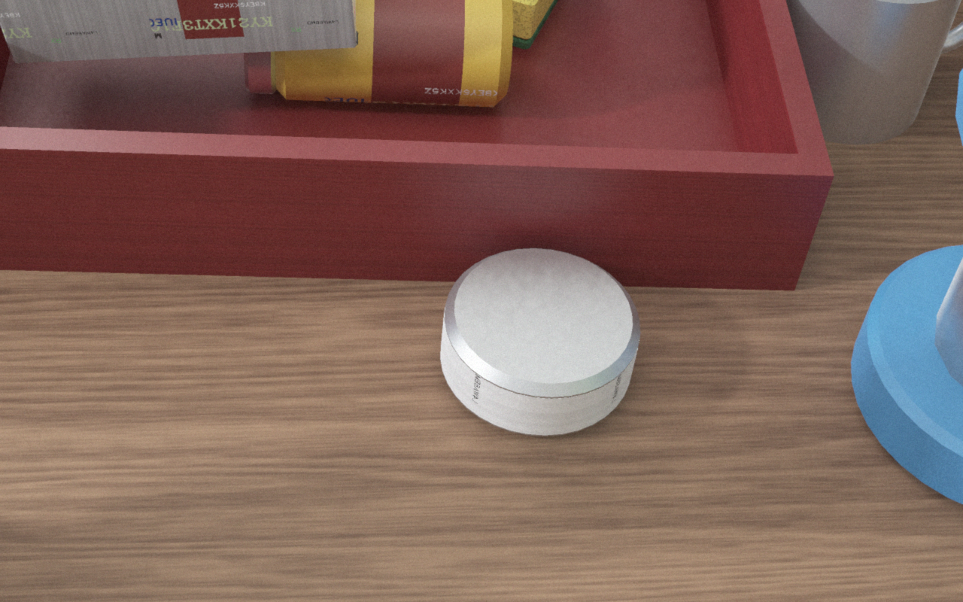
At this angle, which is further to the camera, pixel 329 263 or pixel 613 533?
pixel 329 263

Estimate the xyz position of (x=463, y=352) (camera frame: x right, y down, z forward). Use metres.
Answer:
(-0.008, 0.022, 0.655)

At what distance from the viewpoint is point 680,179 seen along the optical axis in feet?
2.24

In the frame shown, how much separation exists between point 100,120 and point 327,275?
0.15 m

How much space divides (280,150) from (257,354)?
0.09 m

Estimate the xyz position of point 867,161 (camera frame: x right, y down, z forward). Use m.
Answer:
(0.199, -0.072, 0.806)

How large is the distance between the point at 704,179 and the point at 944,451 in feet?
0.50

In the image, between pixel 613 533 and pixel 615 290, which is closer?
pixel 613 533

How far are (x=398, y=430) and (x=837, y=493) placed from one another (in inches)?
7.42

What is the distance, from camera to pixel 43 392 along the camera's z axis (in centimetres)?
66.3

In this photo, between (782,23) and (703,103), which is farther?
(703,103)

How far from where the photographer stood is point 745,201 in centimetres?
69.3

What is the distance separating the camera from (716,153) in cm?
68.8

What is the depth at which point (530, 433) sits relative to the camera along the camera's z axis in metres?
0.66

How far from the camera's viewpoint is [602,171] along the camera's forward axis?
67.6 centimetres

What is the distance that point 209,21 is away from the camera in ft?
2.33

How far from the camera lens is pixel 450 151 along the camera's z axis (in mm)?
674
